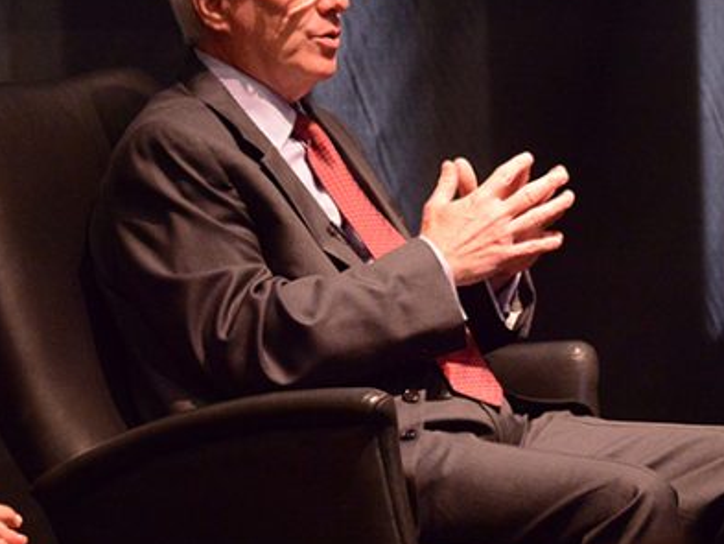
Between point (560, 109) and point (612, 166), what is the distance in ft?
0.63

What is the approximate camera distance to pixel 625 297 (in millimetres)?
9167

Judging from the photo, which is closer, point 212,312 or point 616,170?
point 212,312

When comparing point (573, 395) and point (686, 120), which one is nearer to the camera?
point (573, 395)

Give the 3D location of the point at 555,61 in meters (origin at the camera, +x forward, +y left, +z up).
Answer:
(8.95, -0.39, 0.42)

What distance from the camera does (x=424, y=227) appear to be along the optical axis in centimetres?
617

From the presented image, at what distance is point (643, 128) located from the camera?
29.9 ft

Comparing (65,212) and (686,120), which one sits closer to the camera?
(65,212)

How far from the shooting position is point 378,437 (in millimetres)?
5181

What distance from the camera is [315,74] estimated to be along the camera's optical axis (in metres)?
6.44

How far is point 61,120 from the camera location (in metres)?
6.27

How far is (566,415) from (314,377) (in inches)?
30.9

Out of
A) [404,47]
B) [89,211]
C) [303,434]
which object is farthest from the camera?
[404,47]

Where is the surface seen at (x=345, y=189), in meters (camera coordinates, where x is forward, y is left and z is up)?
(6.51, 0.02, 0.12)

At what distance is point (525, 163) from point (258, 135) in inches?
15.1

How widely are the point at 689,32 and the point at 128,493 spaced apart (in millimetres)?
3986

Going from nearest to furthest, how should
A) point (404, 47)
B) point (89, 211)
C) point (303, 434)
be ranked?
point (303, 434)
point (89, 211)
point (404, 47)

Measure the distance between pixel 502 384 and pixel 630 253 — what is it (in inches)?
103

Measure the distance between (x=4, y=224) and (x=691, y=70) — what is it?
364 centimetres

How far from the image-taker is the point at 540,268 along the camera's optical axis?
9020 mm

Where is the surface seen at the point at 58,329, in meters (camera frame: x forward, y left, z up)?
(5.81, 0.40, -0.07)

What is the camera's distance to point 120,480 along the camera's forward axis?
540 cm

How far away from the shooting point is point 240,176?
6.05m
